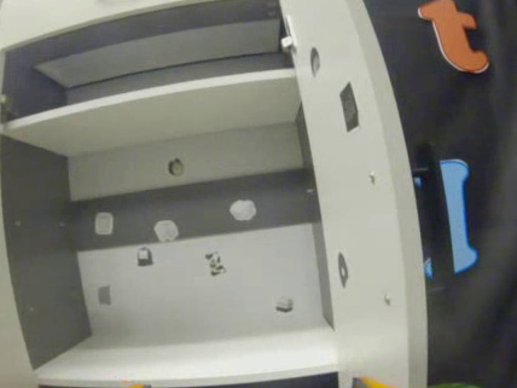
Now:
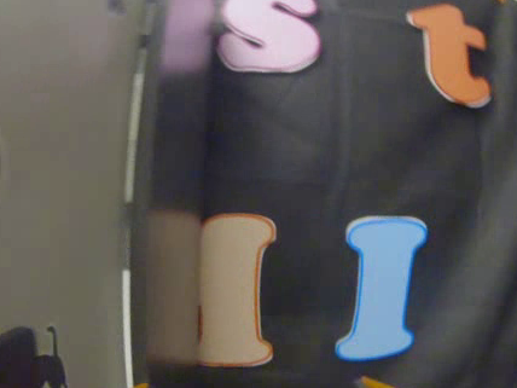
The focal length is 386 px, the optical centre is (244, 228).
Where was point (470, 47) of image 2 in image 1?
[466, 28]
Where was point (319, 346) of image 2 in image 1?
hidden
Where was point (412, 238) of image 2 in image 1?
[460, 175]
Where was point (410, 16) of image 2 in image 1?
[419, 11]
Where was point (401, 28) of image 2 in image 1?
[412, 21]
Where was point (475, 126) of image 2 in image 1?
[483, 87]
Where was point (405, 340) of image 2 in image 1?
[472, 256]
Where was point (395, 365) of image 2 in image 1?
[469, 278]
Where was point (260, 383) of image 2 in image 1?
hidden
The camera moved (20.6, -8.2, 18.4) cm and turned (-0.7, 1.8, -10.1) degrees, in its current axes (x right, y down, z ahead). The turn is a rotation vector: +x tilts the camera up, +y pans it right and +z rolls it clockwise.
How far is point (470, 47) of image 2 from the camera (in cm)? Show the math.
Same point in image 1: (466, 28)
Lens distortion: too large to triangulate
Depth: about 66.6 cm
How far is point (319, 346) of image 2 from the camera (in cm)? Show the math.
Same point in image 1: hidden, so can't triangulate
Depth: about 69.4 cm
